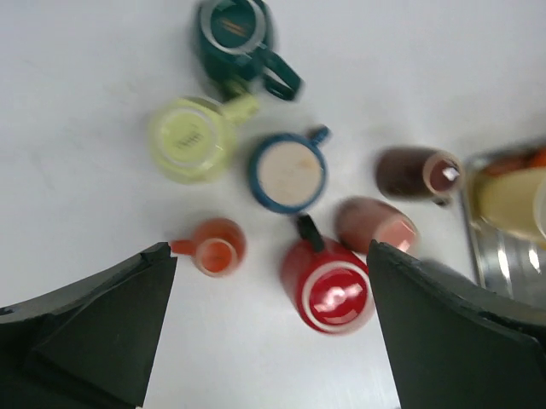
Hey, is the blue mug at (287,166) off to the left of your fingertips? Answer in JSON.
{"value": false}

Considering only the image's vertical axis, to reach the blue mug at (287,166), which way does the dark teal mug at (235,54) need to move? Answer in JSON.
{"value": "down"}

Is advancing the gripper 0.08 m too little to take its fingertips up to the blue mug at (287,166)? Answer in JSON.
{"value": true}

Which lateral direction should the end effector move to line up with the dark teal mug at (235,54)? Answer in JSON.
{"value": "left"}

